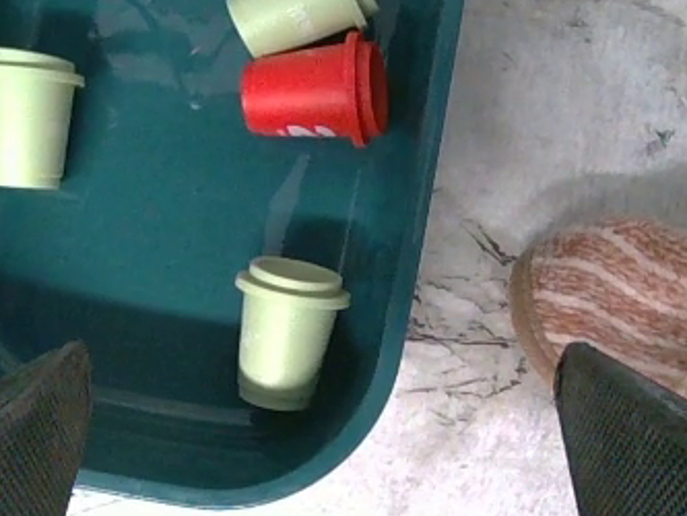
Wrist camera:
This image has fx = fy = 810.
Pixel <520, 314> is less than 54 centimetres from camera, true? Write 1 for yes and 0 for no.
1

What distance is pixel <366, 137> from the camera at? Report lengths in cm.
26.2 centimetres.

what depth is pixel <500, 368> at
Report lengths in cm.
27.7 centimetres.

How far back from the lens is pixel <87, 95>? Report lengths in cm.
28.7 centimetres.

How far away does pixel <432, 434> sit from the point where this was shot? Report lengths in cm.
27.6 centimetres.

camera to pixel <199, 236> distance pls
Report lengths in cm.
28.1 centimetres.

Could you estimate how far pixel <143, 450> is from the camera? Report lengths in cm.
23.9 centimetres.

